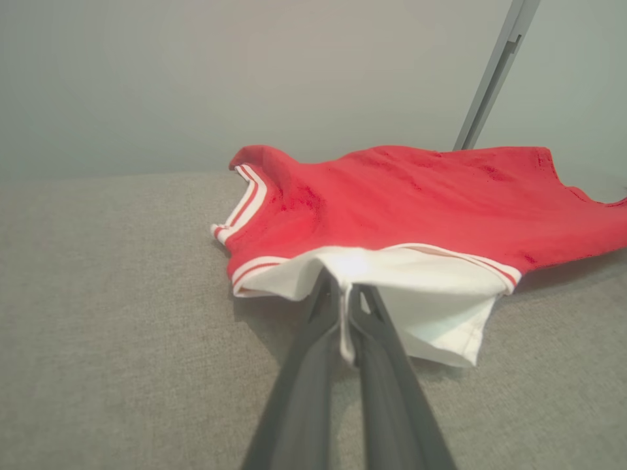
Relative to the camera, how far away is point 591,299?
20.8 cm

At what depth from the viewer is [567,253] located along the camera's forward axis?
0.690 ft

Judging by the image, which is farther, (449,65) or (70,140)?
(449,65)

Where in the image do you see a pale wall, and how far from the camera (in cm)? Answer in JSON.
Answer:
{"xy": [128, 79], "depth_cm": 48.4}

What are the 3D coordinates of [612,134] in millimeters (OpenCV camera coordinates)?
(872, -298, 837)

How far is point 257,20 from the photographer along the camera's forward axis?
0.479 m

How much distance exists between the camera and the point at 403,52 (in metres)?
0.561

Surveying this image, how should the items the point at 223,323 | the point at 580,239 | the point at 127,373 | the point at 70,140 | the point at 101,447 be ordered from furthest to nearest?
the point at 70,140 > the point at 580,239 > the point at 223,323 > the point at 127,373 > the point at 101,447

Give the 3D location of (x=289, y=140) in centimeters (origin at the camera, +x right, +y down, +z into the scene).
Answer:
(-4.4, -17.4, 60.8)

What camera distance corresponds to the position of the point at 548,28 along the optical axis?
59.9cm

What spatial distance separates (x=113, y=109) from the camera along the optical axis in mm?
504

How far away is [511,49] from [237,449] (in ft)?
2.618

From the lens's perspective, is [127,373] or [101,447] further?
[127,373]

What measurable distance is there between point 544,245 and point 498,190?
4.47 inches

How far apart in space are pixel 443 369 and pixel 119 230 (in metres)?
0.219

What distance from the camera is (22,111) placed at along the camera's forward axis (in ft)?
1.549

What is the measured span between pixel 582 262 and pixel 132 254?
337 millimetres

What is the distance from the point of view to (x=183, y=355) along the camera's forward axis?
0.156 meters
